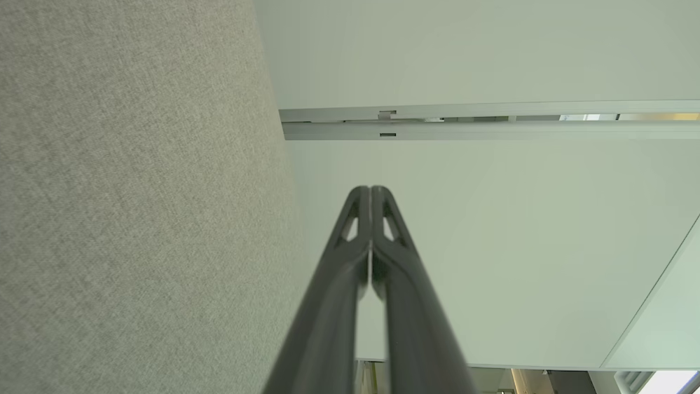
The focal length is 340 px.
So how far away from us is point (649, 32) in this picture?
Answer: 568 mm.
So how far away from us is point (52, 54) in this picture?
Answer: 139 mm.
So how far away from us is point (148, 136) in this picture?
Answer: 194 mm.
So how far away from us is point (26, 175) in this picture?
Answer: 132 mm.
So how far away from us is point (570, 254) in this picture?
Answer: 914 mm.
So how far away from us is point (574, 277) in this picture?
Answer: 967 mm.
